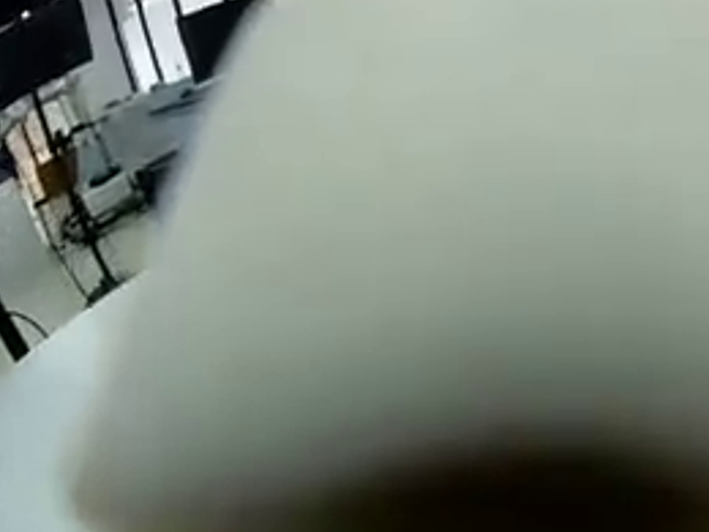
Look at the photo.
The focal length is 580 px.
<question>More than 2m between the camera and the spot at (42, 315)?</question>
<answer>Yes</answer>
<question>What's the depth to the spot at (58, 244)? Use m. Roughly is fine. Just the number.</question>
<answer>4.3</answer>
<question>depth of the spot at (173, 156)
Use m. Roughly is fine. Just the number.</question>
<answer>2.6</answer>
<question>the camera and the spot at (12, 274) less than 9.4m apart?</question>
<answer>Yes</answer>
